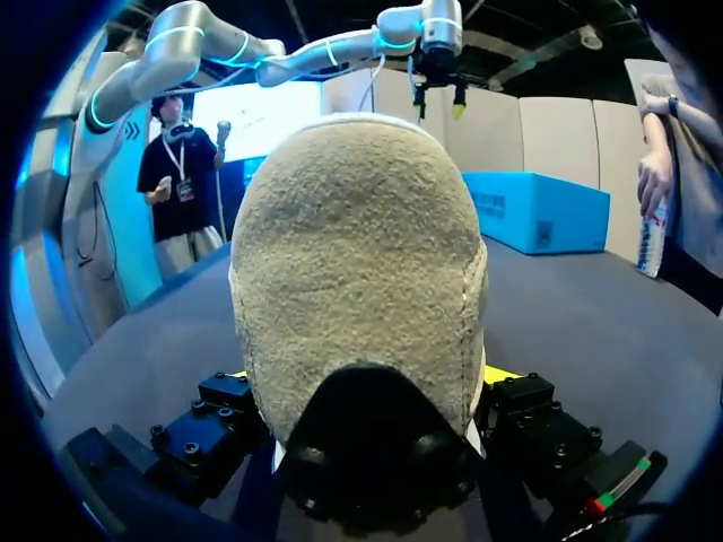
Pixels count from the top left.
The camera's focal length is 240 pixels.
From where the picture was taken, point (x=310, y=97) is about 1.444 m away.
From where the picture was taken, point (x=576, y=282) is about 0.238 m away.
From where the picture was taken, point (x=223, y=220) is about 1.535 m away.
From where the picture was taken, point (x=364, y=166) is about 0.042 m away.
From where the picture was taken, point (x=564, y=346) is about 0.138 m away.
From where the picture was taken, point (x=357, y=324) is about 0.046 m away.
